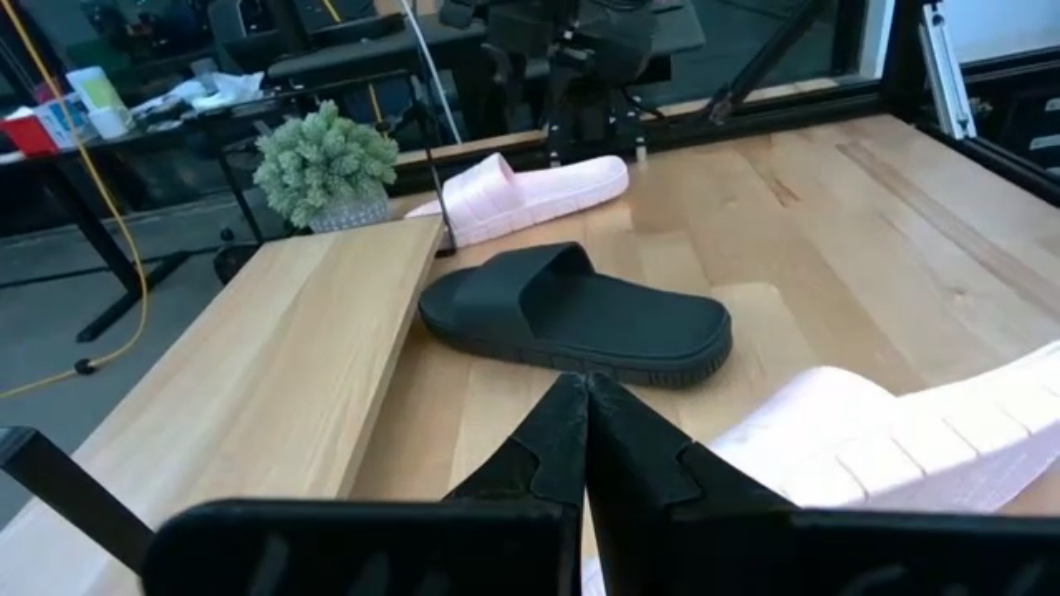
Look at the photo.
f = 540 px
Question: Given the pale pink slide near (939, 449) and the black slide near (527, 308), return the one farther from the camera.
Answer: black slide

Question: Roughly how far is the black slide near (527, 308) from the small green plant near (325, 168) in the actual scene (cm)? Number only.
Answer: 31.6

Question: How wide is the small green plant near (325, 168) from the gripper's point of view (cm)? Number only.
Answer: 9.6

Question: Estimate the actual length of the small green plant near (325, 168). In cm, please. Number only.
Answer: 13.5

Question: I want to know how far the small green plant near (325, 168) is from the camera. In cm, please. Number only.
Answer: 55.4

